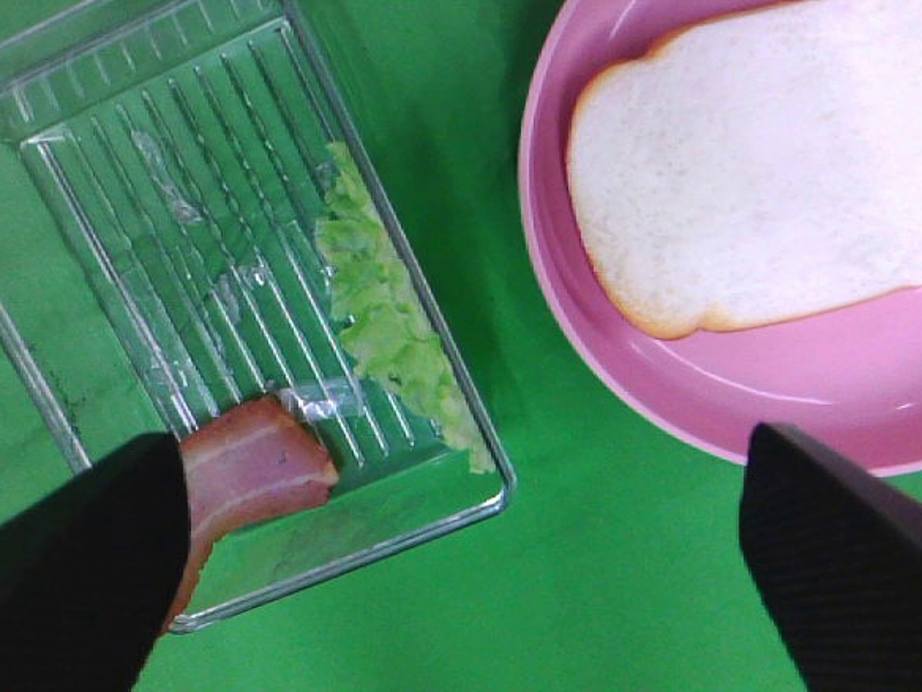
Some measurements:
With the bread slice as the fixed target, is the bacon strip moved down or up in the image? Up.
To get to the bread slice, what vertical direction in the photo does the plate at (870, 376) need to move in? Up.
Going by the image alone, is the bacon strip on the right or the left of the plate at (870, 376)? Left.
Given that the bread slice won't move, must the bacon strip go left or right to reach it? Right.
